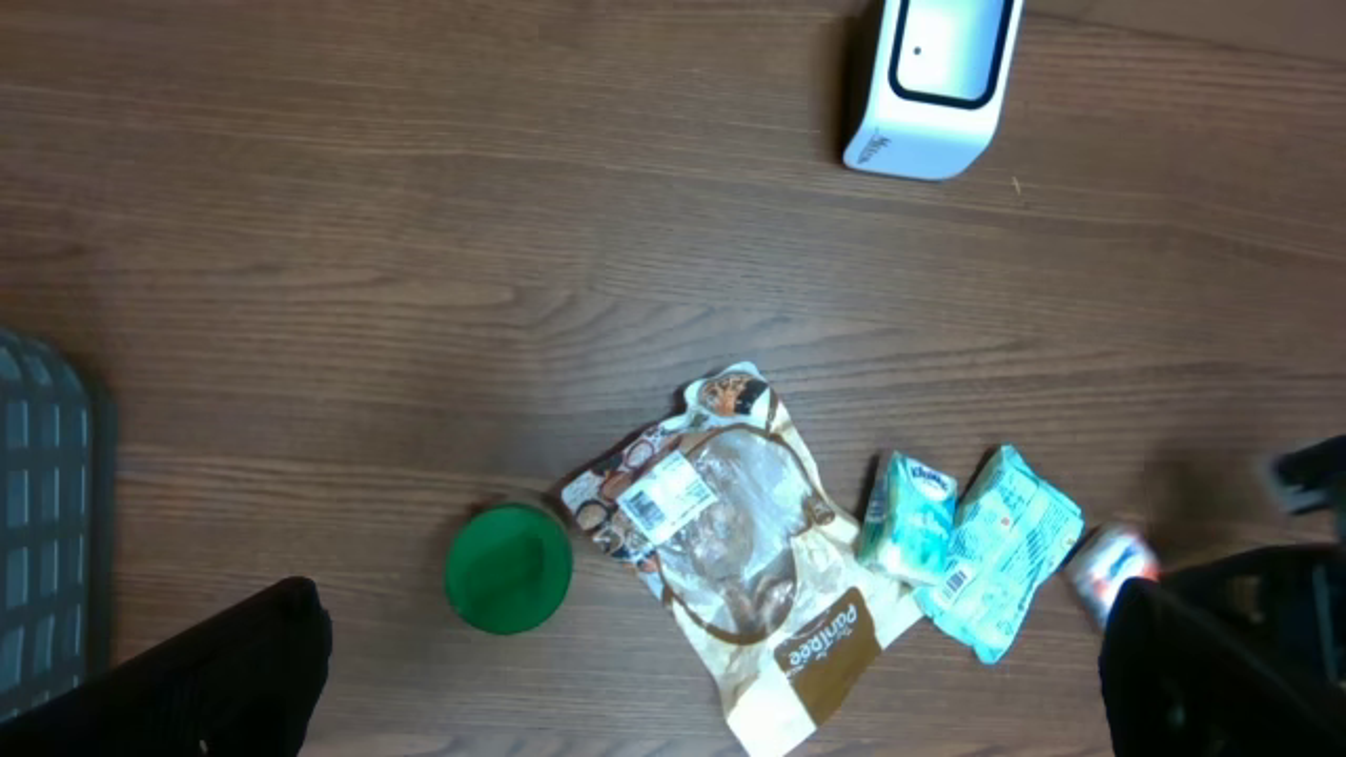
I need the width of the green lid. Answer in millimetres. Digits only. 63
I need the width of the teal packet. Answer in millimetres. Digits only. 53
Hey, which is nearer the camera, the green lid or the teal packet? green lid
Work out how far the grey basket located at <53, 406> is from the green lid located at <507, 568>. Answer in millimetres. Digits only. 245
